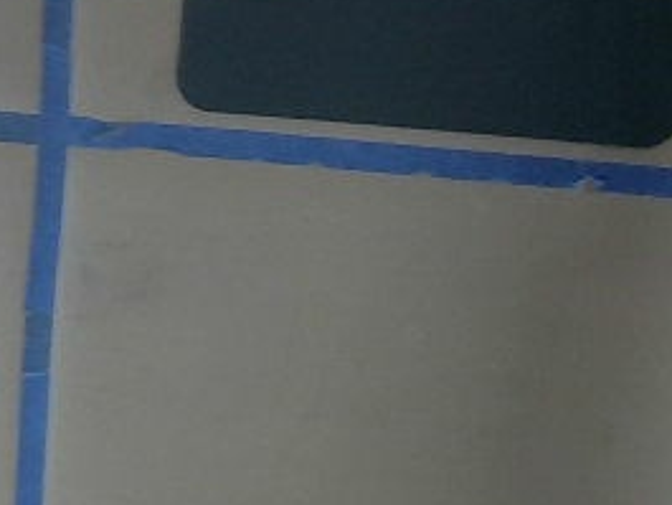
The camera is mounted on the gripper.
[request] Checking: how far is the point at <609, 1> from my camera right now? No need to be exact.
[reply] 39 centimetres
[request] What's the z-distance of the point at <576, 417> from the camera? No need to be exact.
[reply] 42 centimetres
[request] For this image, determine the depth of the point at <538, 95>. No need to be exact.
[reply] 39 centimetres
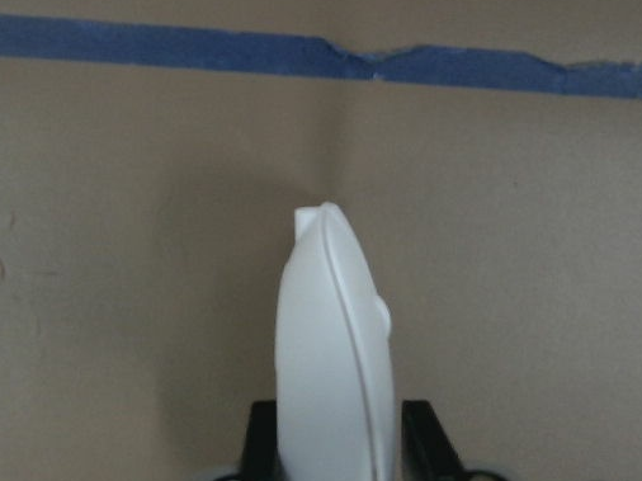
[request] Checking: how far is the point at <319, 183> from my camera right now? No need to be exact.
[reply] 16 centimetres
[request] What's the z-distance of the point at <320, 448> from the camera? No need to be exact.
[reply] 13 centimetres
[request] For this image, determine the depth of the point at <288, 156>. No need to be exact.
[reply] 15 centimetres
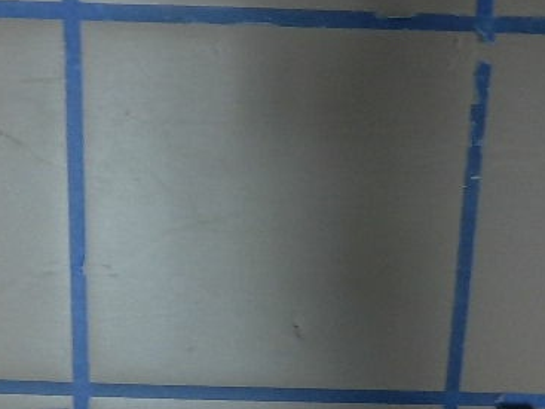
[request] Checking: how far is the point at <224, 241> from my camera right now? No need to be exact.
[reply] 43 centimetres
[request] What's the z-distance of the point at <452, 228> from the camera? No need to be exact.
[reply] 44 centimetres
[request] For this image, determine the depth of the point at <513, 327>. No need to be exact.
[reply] 46 centimetres
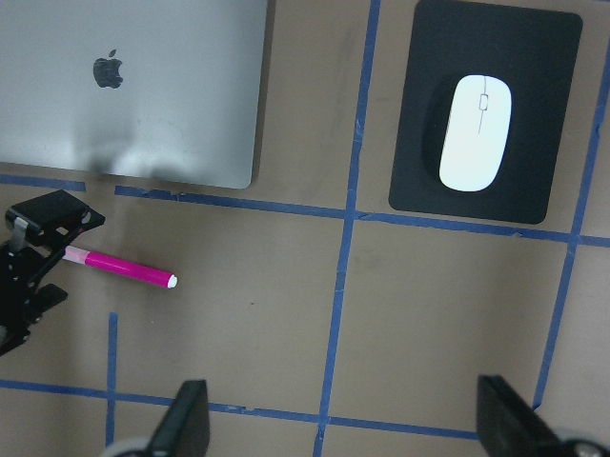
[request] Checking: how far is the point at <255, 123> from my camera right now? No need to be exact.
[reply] 45 centimetres
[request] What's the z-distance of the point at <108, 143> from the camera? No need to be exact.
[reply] 45 centimetres
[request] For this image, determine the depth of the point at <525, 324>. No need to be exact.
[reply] 48 centimetres
